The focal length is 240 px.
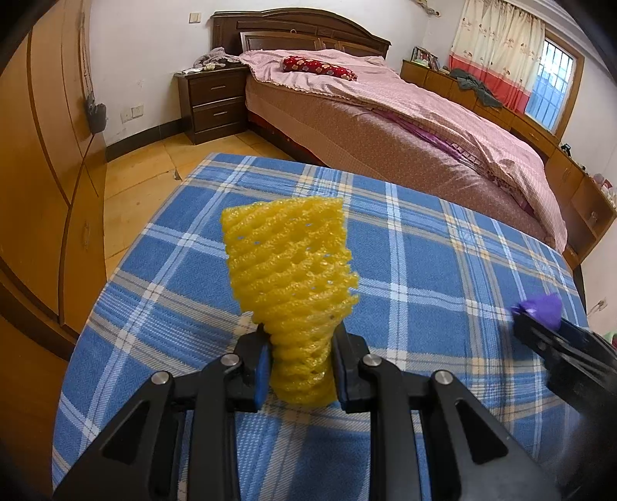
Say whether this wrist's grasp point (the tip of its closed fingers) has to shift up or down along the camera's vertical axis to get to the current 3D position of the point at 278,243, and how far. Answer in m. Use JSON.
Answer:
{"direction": "up", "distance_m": 0.039}

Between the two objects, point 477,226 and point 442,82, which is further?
point 442,82

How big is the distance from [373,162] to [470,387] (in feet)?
2.89

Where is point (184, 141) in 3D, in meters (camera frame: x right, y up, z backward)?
(-0.857, 0.802, -1.378)

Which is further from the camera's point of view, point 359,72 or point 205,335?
point 359,72

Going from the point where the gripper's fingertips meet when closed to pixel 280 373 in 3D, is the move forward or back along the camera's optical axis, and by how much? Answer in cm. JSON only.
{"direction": "back", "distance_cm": 4.3}

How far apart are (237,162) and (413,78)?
11.263 feet

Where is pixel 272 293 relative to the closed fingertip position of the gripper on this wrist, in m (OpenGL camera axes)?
(-0.011, 0.021, 0.048)

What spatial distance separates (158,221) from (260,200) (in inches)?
3.47

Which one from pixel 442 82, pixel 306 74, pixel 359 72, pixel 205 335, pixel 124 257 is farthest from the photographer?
pixel 442 82

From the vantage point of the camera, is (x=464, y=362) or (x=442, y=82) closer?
(x=464, y=362)

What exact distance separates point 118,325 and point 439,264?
0.23 metres

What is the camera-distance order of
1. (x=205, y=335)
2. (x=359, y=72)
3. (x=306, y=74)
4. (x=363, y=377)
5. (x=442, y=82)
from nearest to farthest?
(x=363, y=377), (x=205, y=335), (x=306, y=74), (x=359, y=72), (x=442, y=82)

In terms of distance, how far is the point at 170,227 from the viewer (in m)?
0.16

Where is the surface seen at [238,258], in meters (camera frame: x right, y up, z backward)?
(-0.025, -0.001, -0.085)

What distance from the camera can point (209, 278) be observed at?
14.0 centimetres

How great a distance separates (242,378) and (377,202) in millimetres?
188

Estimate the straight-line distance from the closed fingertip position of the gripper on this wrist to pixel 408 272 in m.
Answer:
0.08

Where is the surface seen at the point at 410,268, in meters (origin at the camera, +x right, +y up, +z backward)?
(0.077, -0.010, -0.163)

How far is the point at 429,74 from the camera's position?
2.10 metres

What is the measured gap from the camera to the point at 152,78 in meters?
1.01

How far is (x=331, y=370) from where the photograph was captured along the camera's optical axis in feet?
0.28

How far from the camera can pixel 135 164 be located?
1.19 metres

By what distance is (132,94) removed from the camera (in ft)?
3.25

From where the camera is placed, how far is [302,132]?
1.08 m

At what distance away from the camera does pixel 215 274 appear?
14.2 cm

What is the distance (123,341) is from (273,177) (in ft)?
0.61
